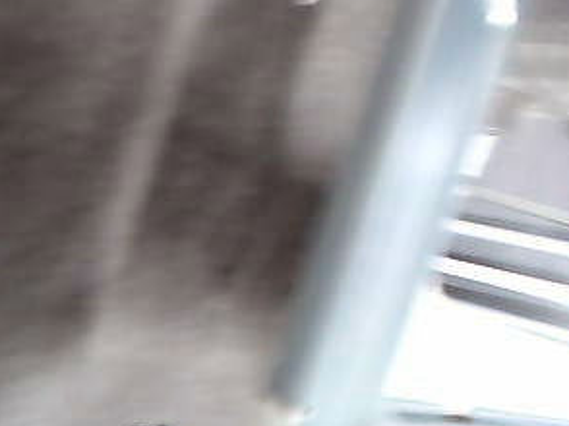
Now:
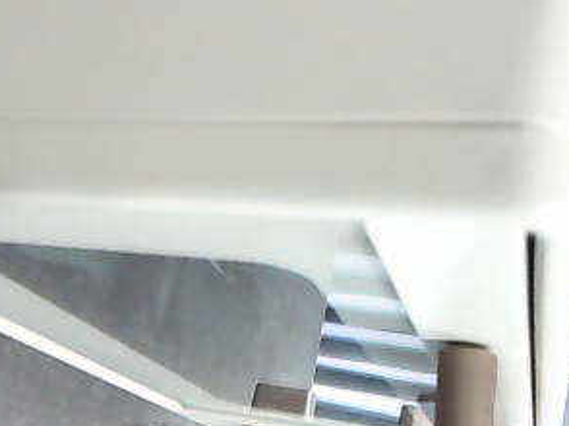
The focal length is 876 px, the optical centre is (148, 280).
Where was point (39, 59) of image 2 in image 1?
out of view
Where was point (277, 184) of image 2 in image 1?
out of view
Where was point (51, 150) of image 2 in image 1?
out of view
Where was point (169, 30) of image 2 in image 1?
out of view
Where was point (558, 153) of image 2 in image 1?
out of view
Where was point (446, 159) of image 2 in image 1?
out of view
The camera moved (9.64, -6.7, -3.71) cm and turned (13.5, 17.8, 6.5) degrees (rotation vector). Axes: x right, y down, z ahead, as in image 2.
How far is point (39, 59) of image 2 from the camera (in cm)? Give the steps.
In image 1: out of view, so can't triangulate
Estimated depth ≈ 15.5 cm
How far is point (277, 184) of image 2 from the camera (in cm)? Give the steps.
In image 1: out of view, so can't triangulate
Estimated depth ≈ 13.0 cm
